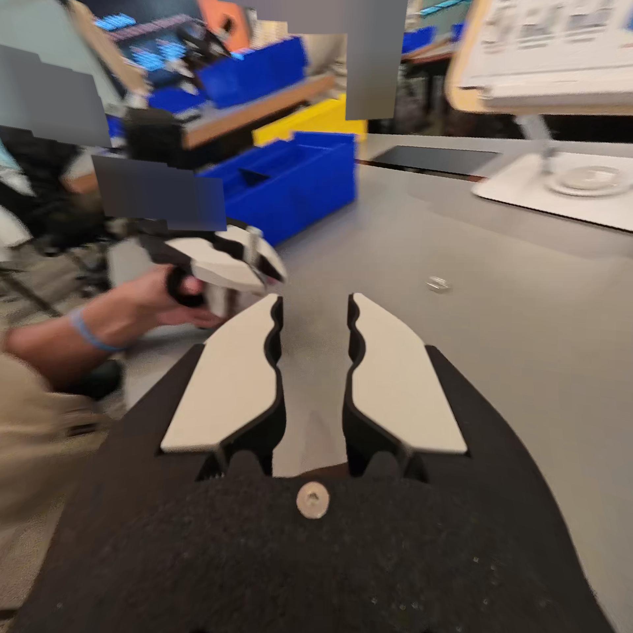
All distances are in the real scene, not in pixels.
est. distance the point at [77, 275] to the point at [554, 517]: 3.431 m
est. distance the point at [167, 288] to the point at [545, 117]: 2.994 m
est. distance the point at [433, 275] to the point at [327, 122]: 0.556 m
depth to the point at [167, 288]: 0.231 m
